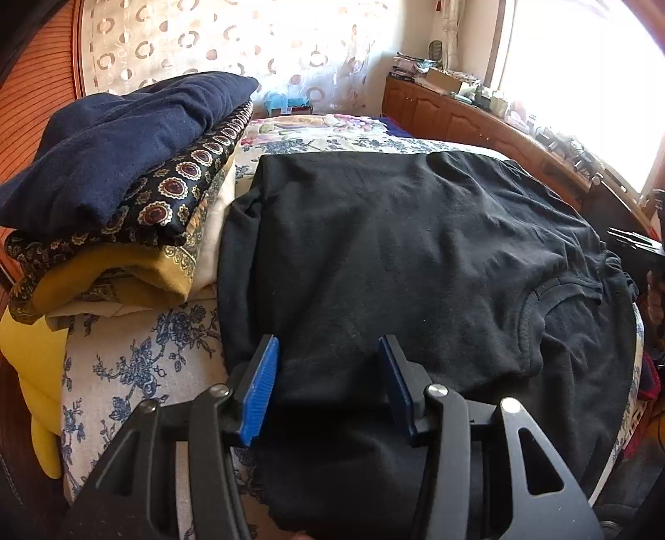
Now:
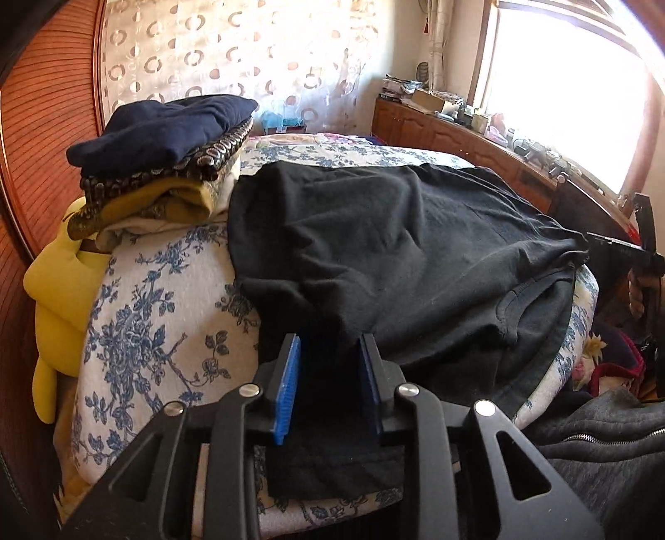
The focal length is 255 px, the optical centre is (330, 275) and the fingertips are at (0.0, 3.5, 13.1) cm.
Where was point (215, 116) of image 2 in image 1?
[186, 106]
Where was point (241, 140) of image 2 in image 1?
[232, 141]
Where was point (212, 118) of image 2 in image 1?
[179, 112]
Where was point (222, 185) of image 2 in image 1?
[203, 231]
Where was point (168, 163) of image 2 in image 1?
[91, 225]
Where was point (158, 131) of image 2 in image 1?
[74, 159]
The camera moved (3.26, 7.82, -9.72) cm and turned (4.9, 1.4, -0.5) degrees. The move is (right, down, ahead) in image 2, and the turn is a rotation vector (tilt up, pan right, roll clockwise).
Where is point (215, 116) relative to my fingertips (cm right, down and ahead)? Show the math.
Same point in image 1: (186, 106)
Lens distortion: too large to triangulate
Depth by eye ≈ 22.6 cm
Right of the camera ≈ -13.0 cm
Down from the camera ≈ -18.1 cm
Offset = (right, down, depth) − fingertips = (-13.0, -18.1, 22.6) − (0.0, 3.5, 13.1) = (-13.0, -21.6, 9.5) cm
Between the fingers? no
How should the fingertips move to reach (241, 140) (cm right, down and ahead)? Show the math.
Same point in image 1: (232, 141)
Lens distortion: too large to triangulate
Depth by eye ≈ 27.0 cm
Right of the camera ≈ -11.1 cm
Down from the camera ≈ -16.8 cm
Offset = (right, down, depth) − fingertips = (-11.1, -16.8, 27.0) − (0.0, 3.5, 13.1) = (-11.1, -20.3, 13.9) cm
Between the fingers? no
